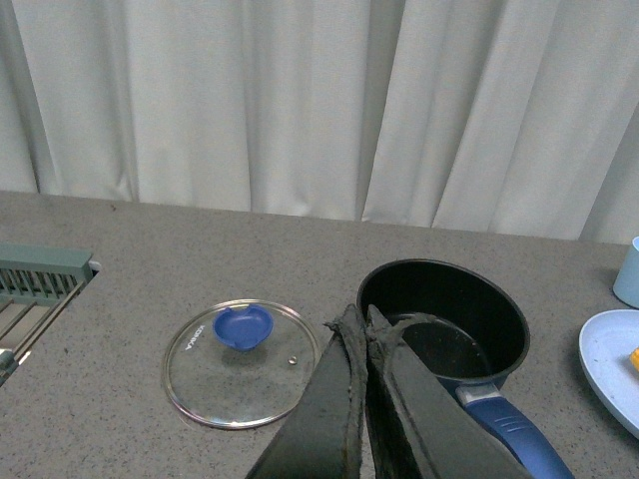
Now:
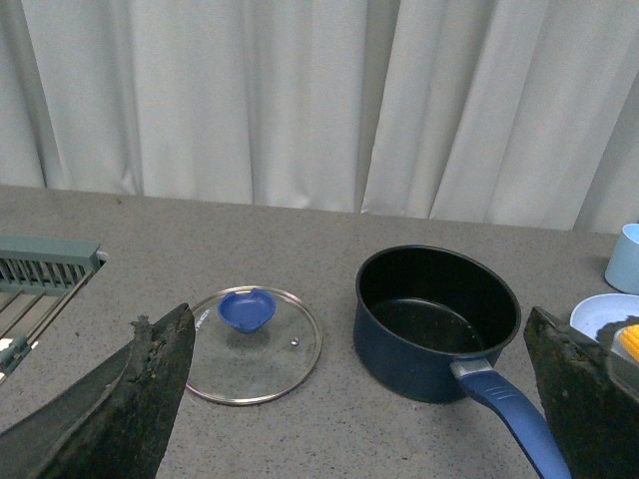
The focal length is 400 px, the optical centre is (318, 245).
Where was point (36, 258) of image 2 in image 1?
[27, 268]
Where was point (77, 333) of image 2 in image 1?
[66, 350]
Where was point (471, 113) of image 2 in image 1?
[477, 120]
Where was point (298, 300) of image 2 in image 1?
[296, 315]
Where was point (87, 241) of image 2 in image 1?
[79, 250]
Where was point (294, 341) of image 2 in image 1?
[291, 360]
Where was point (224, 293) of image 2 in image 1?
[219, 308]
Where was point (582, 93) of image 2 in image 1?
[591, 100]
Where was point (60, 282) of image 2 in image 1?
[51, 292]
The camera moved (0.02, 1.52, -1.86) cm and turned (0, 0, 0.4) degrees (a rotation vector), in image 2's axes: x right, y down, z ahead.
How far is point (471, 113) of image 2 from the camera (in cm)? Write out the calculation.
Match in image 1: (477, 120)
Lens distortion: small
With the camera's turn undone = (477, 120) rotated by (0, 0, -0.4) degrees = (476, 119)
Disparity in y = 119 - 113 = 6 px, too small to triangulate
Estimated depth: about 60.0 cm
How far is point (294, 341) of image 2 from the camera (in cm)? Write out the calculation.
Match in image 1: (291, 360)
Lens distortion: small
With the camera's turn undone = (291, 360) rotated by (0, 0, -0.4) degrees = (292, 360)
Disparity in y = 360 - 341 = 19 px
Pixels from centre = 360 - 245 = 115 px
Depth = (focal length * move down - pixels from centre * move ahead) / disparity = (400 * 1.52 - 115 * (-1.86)) / 19 = (608 - (-213.9)) / 19 = 821.9 / 19 = 43.3 cm
